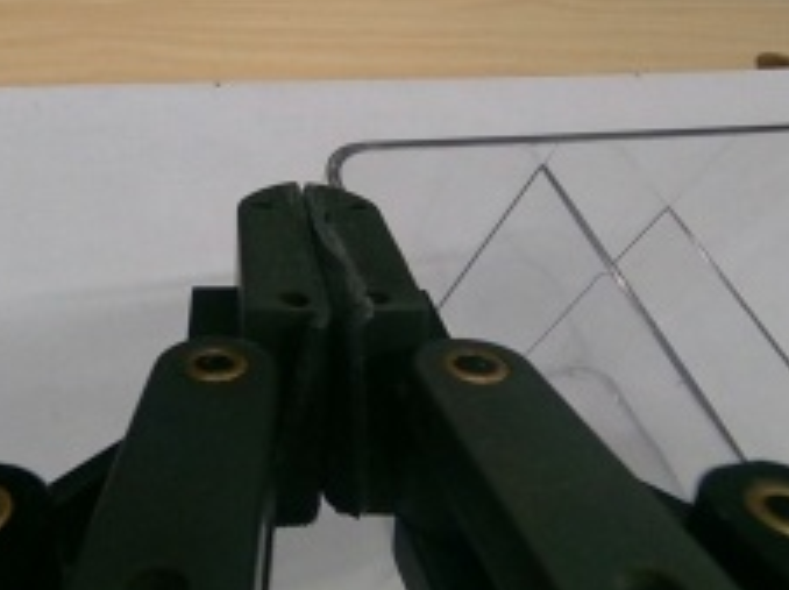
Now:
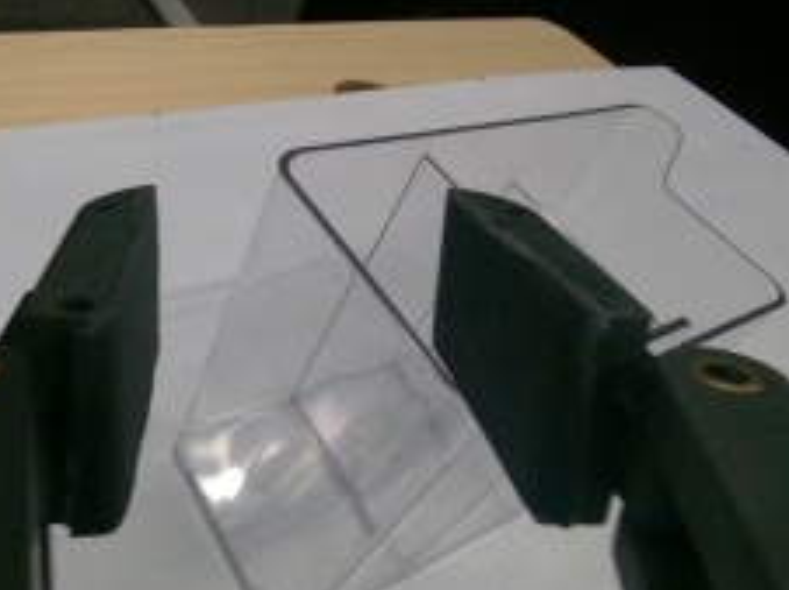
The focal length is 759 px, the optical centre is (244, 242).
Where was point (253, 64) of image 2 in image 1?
[675, 31]
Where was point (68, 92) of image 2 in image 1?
[527, 46]
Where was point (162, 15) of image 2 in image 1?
out of view
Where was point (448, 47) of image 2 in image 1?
out of view
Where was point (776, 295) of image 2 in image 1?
out of view
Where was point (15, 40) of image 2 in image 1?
out of view
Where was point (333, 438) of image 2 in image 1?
out of view
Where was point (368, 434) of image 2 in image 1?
out of view
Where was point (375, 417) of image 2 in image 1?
out of view
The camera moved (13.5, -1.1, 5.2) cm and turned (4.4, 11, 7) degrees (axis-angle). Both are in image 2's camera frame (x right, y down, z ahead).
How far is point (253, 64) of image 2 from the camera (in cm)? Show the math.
In image 1: (675, 31)
Lens distortion: small
With the camera's turn undone = (675, 31) rotated by (-4.4, -11, -7) degrees = (472, 69)
Shift in x = 472 - 253 = 219 px
Pixels from centre = 472 - 244 = 228 px
Depth = (focal length × move right - pixels from centre × move ahead) / shift = (759 × 13.5 - 228 × 5.2) / 219 = (10246.5 - 1185.6) / 219 = 9060.9 / 219 = 41.4 cm
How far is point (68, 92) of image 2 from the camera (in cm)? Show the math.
In image 1: (527, 46)
Lens distortion: small
With the camera's turn undone = (527, 46) rotated by (-4.4, -11, -7) degrees = (347, 93)
Shift in x = 347 - 68 = 279 px
Pixels from centre = 347 - 244 = 103 px
Depth = (focal length × move right - pixels from centre × move ahead) / shift = (759 × 13.5 - 103 × 5.2) / 279 = (10246.5 - 535.6) / 279 = 9710.9 / 279 = 34.8 cm
